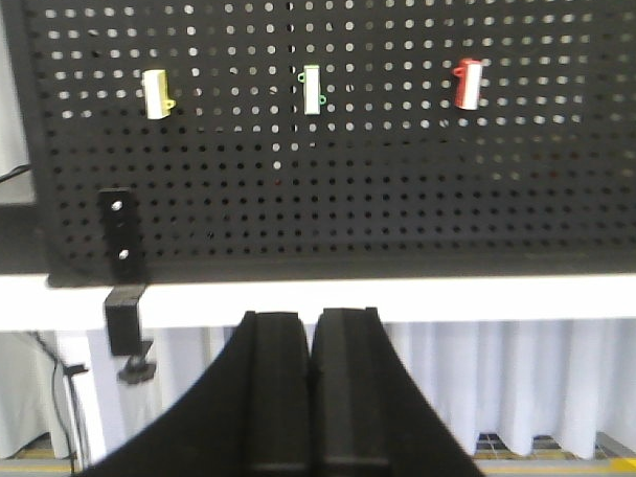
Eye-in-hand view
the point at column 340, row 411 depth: 8.4 centimetres.
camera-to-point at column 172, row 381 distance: 134.8 centimetres.
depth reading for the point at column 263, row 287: 47.9 centimetres.
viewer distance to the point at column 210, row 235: 47.0 centimetres.
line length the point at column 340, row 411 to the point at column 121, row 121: 40.6 centimetres.
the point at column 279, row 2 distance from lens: 40.1 centimetres.
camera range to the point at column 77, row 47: 41.3 centimetres.
